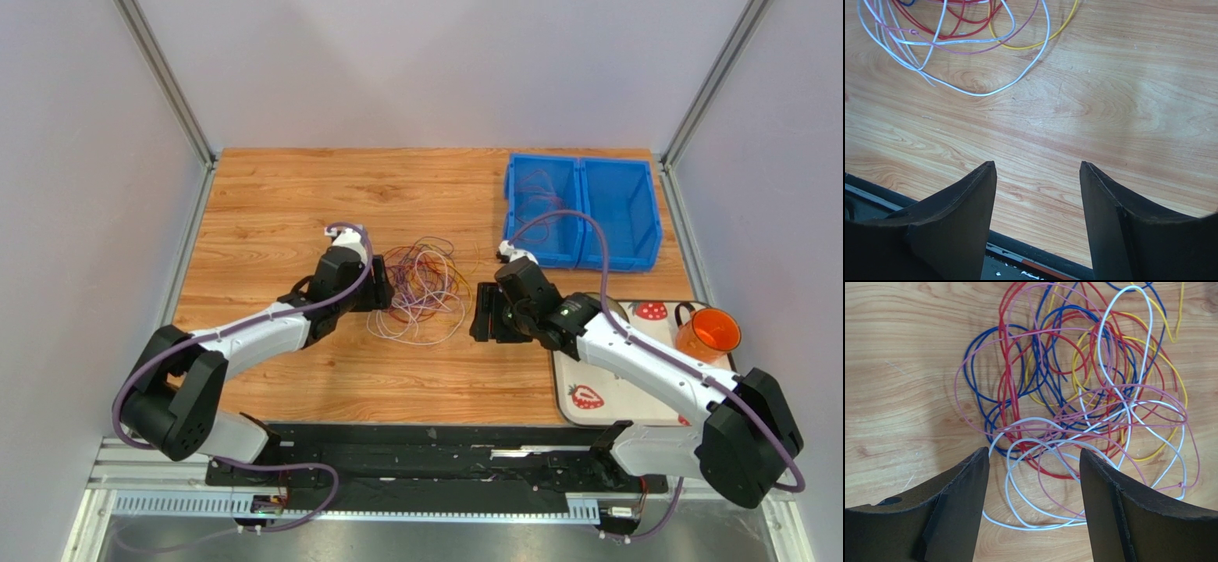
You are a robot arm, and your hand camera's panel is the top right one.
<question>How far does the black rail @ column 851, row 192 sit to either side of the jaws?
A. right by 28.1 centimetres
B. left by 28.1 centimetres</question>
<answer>B.</answer>
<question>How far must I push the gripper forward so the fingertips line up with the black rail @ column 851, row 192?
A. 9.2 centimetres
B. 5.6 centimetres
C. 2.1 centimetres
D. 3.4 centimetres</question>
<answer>A.</answer>
